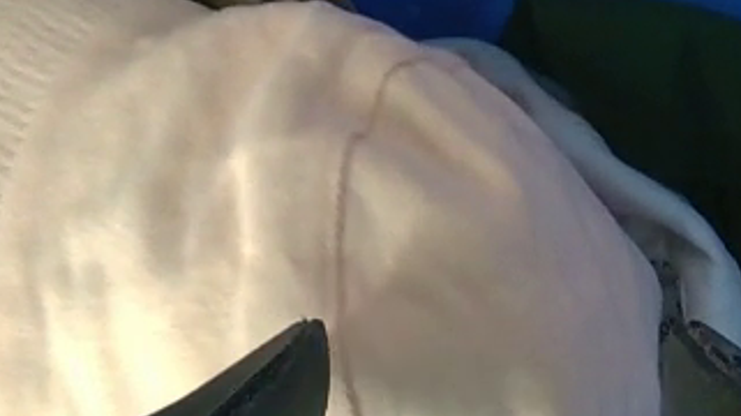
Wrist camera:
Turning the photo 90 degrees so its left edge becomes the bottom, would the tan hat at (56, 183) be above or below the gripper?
below
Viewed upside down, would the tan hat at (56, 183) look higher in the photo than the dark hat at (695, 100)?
yes
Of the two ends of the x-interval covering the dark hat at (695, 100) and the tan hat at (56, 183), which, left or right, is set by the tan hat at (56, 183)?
left
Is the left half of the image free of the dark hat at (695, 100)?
yes
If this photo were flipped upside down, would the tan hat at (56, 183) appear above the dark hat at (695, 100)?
yes
